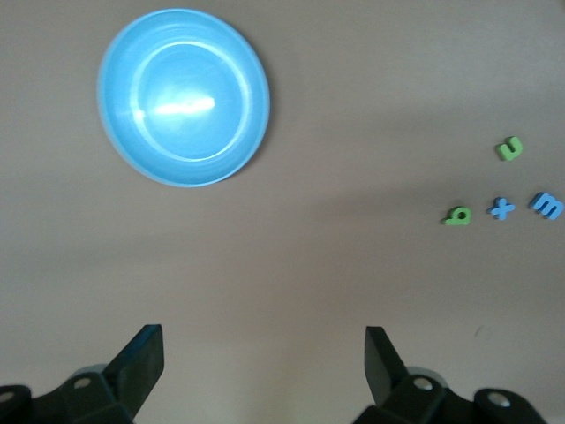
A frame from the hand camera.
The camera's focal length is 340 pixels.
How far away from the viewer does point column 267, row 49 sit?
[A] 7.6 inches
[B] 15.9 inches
B
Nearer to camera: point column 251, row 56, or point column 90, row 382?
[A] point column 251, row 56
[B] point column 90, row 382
B
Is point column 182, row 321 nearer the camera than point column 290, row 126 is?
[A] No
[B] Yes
A
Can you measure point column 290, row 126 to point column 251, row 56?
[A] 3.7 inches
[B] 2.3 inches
A
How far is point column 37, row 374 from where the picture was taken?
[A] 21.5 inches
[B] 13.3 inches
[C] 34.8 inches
A
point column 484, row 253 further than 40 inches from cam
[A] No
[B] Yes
A
